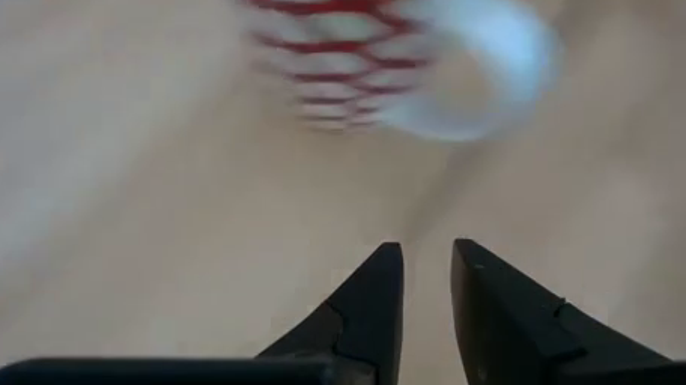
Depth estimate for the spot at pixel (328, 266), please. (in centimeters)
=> approximately 19.2 centimeters
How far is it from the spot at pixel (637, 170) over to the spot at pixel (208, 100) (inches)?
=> approximately 9.3 inches
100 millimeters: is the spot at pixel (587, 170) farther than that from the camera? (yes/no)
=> yes
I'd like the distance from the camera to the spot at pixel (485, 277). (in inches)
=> approximately 3.2 inches
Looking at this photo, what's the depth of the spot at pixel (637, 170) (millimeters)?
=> approximately 269 millimeters
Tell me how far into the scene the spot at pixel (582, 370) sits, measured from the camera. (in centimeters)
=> approximately 5.1 centimeters
